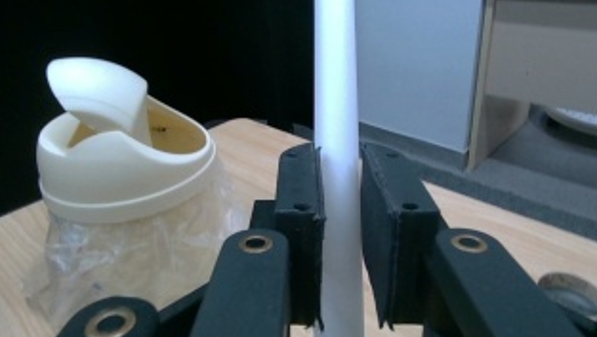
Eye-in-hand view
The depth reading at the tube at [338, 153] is 10.6 cm.
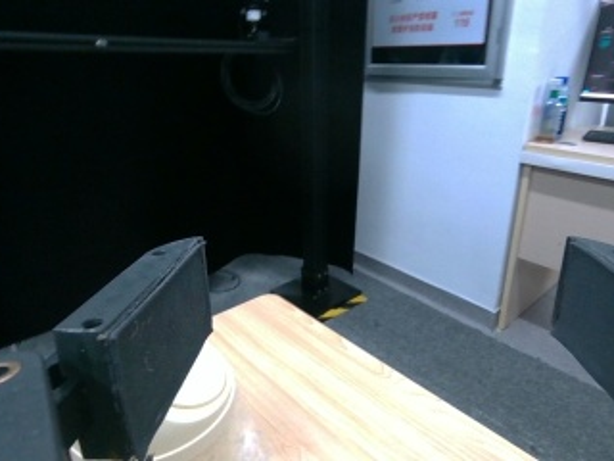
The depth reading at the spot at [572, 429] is 111.0 cm.
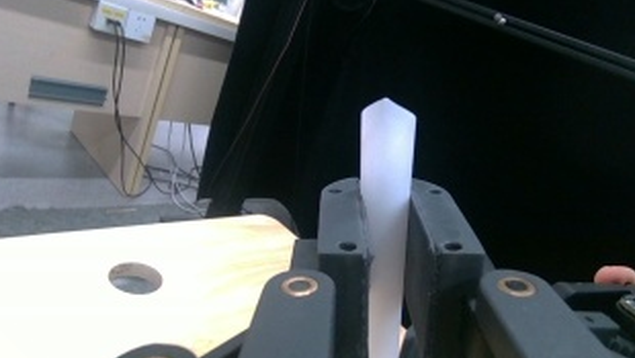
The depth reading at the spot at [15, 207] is 136.4 cm.
